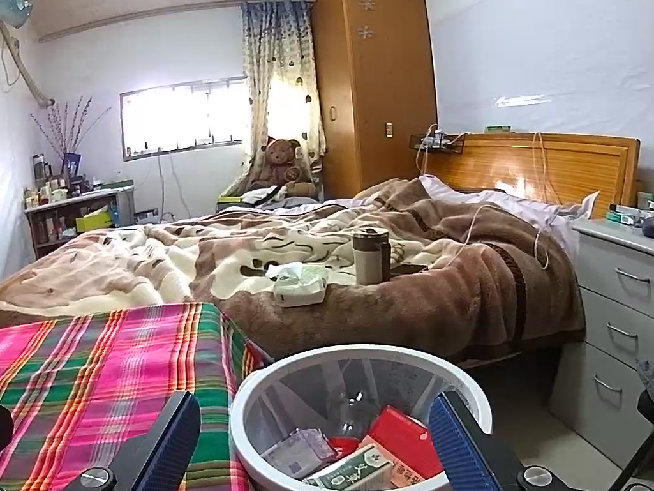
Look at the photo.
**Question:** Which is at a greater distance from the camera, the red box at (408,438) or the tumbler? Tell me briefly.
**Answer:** The tumbler lies farther out.

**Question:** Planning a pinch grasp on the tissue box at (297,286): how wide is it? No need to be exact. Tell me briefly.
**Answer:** roughly 11cm

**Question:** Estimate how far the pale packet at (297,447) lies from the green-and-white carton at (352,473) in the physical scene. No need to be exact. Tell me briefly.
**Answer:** roughly 6cm

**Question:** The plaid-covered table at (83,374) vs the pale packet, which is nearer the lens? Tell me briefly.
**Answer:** Closer: the pale packet

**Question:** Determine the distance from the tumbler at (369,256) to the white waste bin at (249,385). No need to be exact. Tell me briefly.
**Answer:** 54cm or so.

